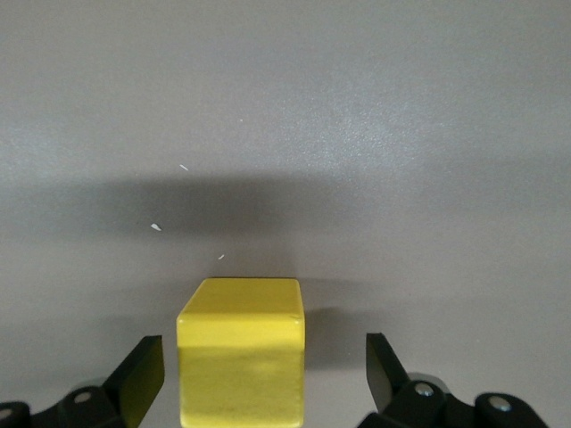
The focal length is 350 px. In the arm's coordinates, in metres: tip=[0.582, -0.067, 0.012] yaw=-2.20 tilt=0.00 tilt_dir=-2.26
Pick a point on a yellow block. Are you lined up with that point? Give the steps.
Yellow block: at (241, 352)
Going straight down, the gripper lands at: (265, 341)
Error right in the picture: about -0.007 m
Error up in the picture: about 0.013 m (as if seen from straight overhead; perspective puts the point's pixel below the landing spot)
Picture right, in the arm's axes = (cos(yaw), sin(yaw)) = (cos(-2.20), sin(-2.20)) = (-0.589, -0.808)
Picture up, in the arm's axes = (-sin(yaw), cos(yaw)) = (0.808, -0.589)
Move = error right * picture right + error up * picture up = -0.007 * (-0.589, -0.808) + 0.013 * (0.808, -0.589) = (0.015, -0.002) m
Target = tip + move = (0.582, -0.067) + (0.015, -0.002) = (0.597, -0.069) m
Length of the move = sqrt(0.015^2 + (-0.002)^2) = 0.015 m
Lined up (within 0.02 m)? 0.015 < 0.02, so yes
